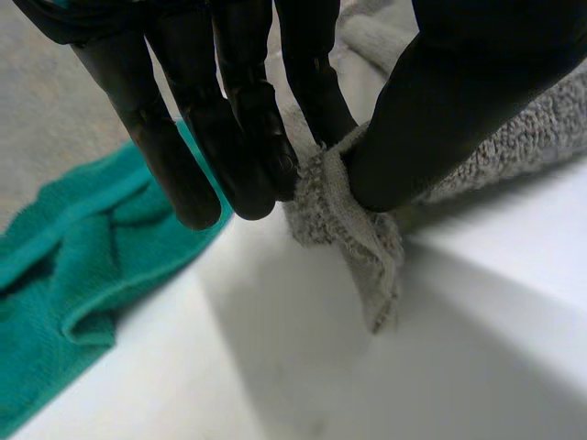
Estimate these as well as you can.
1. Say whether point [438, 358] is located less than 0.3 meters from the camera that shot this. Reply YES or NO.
YES.
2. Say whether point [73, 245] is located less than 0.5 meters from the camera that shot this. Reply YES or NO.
YES.
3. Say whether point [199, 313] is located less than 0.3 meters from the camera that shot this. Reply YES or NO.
YES.
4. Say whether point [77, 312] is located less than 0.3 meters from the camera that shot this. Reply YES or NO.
YES.
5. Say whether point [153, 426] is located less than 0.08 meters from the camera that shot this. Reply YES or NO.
NO.
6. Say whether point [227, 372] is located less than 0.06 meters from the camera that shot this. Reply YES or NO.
NO.
